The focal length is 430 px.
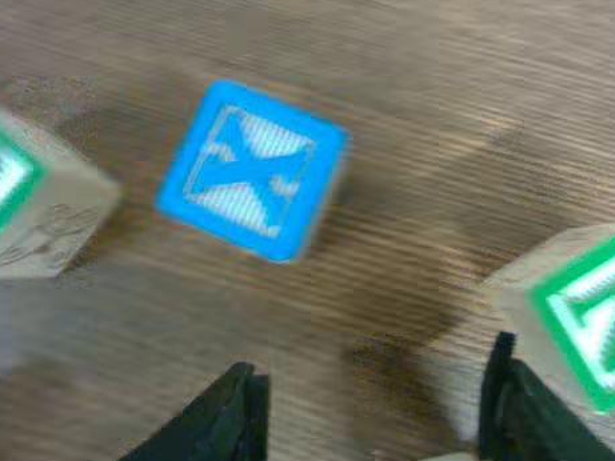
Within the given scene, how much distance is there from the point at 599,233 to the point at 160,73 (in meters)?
0.12

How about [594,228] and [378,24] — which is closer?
[594,228]

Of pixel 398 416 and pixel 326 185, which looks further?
pixel 398 416

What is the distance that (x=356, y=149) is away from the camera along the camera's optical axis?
0.395 feet

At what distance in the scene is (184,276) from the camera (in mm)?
122

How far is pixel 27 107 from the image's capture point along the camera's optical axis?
5.12 inches

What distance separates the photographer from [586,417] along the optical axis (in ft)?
0.36

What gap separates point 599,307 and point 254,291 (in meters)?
0.08

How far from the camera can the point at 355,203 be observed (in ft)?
0.39

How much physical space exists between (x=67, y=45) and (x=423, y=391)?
140 mm

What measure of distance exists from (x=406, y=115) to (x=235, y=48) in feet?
0.17

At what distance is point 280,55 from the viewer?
0.12 m

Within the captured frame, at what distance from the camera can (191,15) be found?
0.419 feet

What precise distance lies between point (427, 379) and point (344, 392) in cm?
2.3

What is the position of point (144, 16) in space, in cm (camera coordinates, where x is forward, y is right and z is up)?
(12.9, -4.7, 6.2)

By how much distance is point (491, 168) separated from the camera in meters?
0.12

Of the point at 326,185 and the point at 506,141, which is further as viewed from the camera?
the point at 506,141

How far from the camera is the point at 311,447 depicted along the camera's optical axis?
11.6 centimetres

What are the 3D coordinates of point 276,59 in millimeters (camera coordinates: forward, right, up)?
(124, -8, 49)

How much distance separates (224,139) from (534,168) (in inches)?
3.30

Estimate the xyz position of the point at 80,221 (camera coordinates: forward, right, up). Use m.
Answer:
(0.116, -0.058, 0.002)
